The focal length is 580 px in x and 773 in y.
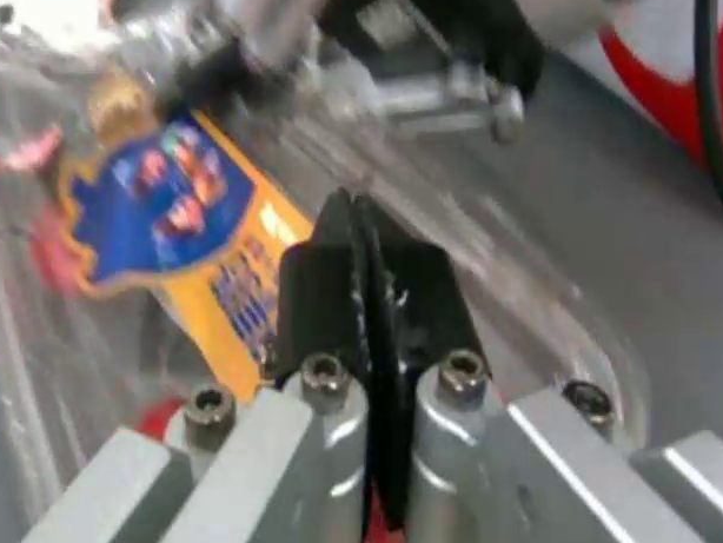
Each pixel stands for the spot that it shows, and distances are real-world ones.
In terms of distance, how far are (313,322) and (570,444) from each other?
0.046 meters

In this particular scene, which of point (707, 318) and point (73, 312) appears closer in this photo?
point (73, 312)

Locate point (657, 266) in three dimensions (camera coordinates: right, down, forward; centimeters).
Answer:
(10.8, -0.2, 22.2)

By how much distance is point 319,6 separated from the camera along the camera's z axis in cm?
12.9

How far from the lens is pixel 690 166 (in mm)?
261

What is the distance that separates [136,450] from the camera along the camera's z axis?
0.078 m

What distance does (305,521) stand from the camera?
8.4 centimetres

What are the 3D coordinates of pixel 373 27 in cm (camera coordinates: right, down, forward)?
(0.3, -4.5, 14.0)

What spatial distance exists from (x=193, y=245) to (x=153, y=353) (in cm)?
2.9

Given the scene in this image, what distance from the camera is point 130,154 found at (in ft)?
0.559

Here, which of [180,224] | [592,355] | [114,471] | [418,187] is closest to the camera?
[114,471]

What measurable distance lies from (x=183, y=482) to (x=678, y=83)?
232mm

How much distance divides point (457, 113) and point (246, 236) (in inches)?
2.47

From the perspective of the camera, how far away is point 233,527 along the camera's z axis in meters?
0.067

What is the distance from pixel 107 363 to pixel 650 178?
0.219 metres

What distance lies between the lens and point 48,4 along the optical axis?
0.208 m

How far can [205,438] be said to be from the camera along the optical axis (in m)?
0.090

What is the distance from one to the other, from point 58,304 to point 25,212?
0.103 feet

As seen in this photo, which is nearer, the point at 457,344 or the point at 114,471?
the point at 114,471

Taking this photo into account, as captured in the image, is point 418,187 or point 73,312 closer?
point 73,312

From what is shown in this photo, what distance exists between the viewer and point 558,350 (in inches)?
7.62

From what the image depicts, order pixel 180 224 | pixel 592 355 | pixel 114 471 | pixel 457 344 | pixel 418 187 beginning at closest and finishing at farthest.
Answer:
1. pixel 114 471
2. pixel 457 344
3. pixel 180 224
4. pixel 592 355
5. pixel 418 187

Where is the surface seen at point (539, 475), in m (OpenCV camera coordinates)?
(0.023, 0.020, 0.080)
